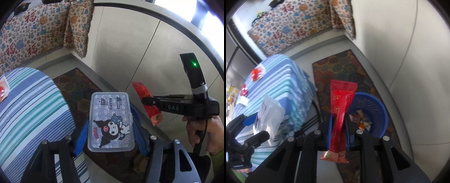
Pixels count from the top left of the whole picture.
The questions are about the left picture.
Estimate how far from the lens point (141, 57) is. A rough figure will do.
18 in
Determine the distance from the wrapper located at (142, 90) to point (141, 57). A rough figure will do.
14 in
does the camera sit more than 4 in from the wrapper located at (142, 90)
yes
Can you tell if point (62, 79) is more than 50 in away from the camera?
no
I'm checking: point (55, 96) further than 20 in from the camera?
no
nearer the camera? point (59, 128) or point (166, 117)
point (59, 128)
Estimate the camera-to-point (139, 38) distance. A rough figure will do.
15 in
